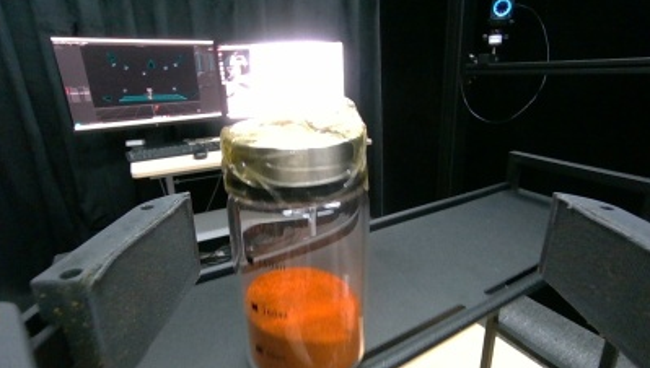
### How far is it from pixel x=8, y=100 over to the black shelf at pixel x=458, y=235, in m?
1.77 meters.

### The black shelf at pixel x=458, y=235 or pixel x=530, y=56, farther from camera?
Pixel x=530, y=56.

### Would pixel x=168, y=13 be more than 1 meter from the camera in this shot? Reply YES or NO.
YES.

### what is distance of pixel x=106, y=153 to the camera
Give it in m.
1.49 meters.

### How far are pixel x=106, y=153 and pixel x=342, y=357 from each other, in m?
1.65 meters.

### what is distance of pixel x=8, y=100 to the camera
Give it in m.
1.39 meters.

